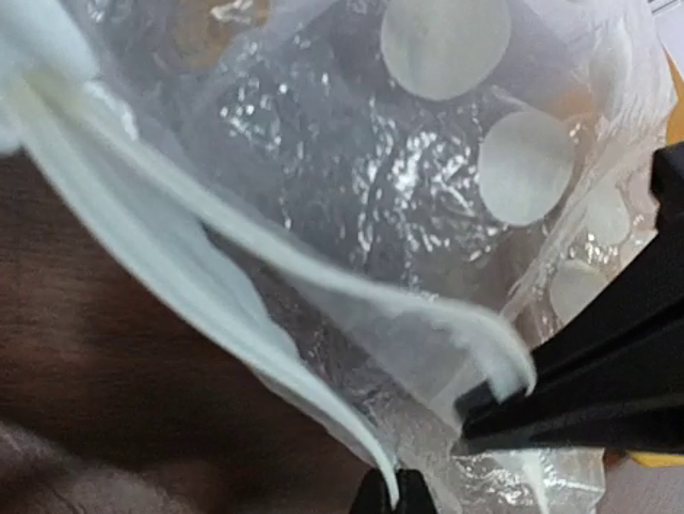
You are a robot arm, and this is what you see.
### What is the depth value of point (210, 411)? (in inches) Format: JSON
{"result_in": 4.2}

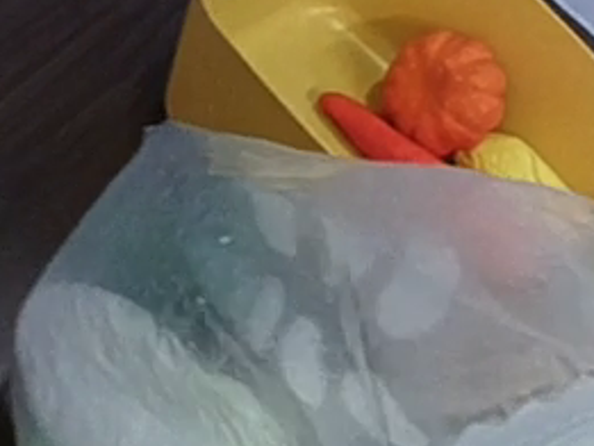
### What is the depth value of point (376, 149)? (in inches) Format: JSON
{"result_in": 18.6}

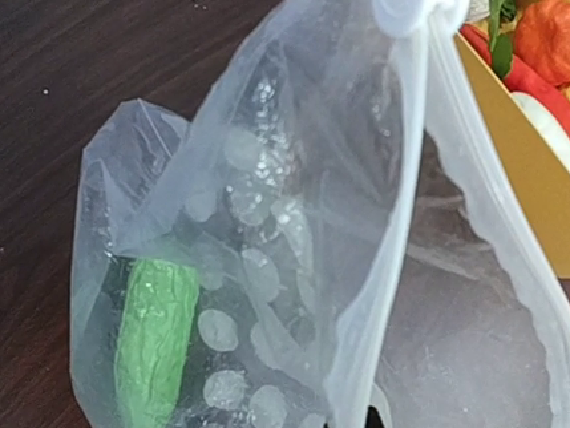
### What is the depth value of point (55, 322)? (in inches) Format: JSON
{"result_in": 10.9}

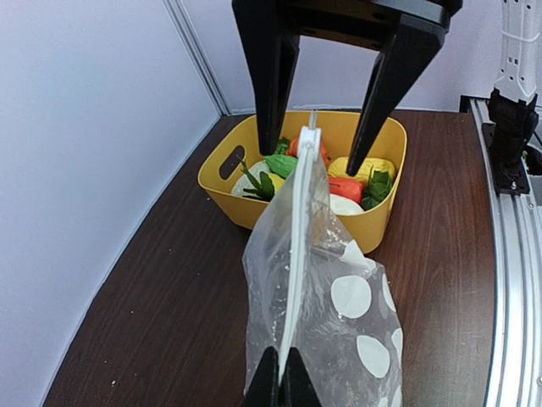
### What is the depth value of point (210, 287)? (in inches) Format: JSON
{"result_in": 17.6}

